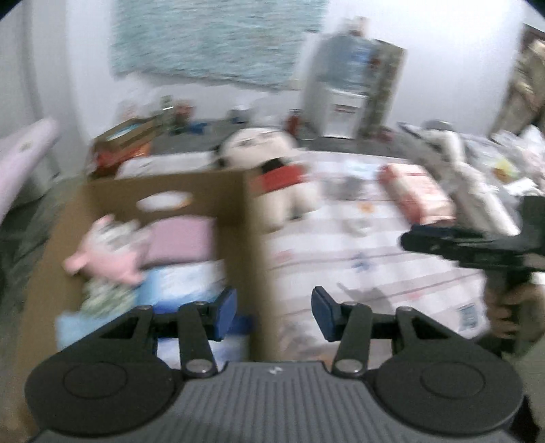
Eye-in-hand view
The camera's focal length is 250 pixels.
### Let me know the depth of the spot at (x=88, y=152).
1036 millimeters

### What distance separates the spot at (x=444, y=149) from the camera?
516 millimeters

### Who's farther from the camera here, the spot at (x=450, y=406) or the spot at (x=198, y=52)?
the spot at (x=198, y=52)

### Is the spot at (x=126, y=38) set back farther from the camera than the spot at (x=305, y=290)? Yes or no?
yes

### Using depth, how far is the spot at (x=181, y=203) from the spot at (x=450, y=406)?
397 millimeters

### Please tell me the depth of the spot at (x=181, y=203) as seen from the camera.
379 millimeters

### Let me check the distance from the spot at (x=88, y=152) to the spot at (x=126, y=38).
796 millimeters

